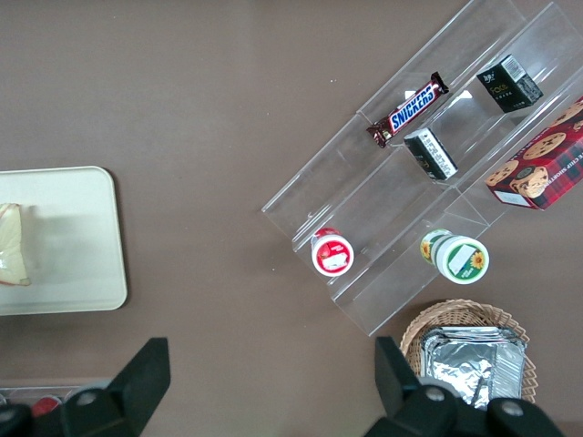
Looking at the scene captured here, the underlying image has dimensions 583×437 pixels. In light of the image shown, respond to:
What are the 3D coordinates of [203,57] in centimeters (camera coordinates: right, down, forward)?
(-15.1, -25.6, 58.7)

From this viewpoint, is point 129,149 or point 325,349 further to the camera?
point 325,349

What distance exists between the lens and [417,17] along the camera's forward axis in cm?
57.7

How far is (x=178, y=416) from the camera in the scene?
2.220 feet

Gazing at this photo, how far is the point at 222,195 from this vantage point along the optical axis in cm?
62.1

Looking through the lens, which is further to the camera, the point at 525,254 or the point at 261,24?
the point at 525,254

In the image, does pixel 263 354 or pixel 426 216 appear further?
pixel 263 354

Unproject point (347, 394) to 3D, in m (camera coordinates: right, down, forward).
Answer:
(0.093, 0.331, 0.671)

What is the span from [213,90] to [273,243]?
27.5cm

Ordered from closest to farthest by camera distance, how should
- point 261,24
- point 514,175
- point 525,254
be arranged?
point 514,175 → point 261,24 → point 525,254

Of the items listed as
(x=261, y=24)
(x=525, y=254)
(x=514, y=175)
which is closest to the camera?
(x=514, y=175)

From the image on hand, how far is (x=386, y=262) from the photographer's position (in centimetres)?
61.8

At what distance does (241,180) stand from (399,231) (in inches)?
11.18

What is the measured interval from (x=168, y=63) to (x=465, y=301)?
628 millimetres

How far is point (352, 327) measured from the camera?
65.7cm

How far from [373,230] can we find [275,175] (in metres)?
0.193

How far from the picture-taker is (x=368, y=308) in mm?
608

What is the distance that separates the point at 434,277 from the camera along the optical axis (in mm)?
567

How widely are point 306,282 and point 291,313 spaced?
63 millimetres

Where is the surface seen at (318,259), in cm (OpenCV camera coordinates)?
(2.5, 5.1, 43.0)

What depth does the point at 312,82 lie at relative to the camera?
59.2 centimetres

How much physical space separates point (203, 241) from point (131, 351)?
0.247m

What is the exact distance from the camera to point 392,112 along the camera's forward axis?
0.519 meters
